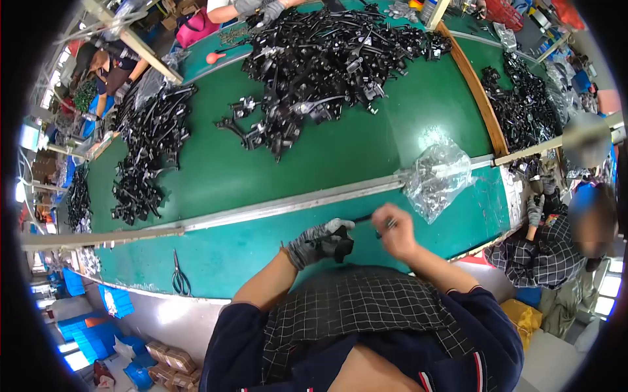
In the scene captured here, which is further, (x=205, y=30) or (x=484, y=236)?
(x=205, y=30)

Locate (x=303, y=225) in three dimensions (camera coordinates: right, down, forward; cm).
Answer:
(-6.2, 10.2, 57.4)

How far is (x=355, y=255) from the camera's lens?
45.3cm

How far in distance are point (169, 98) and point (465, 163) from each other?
1.15 m

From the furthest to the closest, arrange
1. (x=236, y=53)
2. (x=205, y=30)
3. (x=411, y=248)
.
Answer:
(x=205, y=30), (x=236, y=53), (x=411, y=248)

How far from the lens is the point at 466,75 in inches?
22.18

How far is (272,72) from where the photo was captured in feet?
1.83

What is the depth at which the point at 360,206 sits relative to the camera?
1.874ft

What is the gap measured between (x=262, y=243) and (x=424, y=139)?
23.94 inches

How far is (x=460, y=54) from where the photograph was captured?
0.54 m

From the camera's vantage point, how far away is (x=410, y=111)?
0.59 m

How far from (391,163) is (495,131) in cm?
46.2

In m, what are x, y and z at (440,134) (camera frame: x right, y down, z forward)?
(0.387, -0.188, 0.575)

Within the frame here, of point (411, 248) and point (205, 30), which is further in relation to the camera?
point (205, 30)

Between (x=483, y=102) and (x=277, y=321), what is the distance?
882mm

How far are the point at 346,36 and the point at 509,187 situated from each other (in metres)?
0.85

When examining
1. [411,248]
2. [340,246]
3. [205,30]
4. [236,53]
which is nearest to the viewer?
[411,248]

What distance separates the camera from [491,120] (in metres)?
0.52

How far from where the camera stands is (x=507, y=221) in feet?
1.71

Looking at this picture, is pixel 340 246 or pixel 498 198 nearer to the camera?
pixel 340 246

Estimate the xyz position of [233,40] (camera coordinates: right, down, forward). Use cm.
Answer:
(-42.6, -69.7, 66.9)

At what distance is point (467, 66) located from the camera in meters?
0.53

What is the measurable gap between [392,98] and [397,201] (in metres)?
0.34
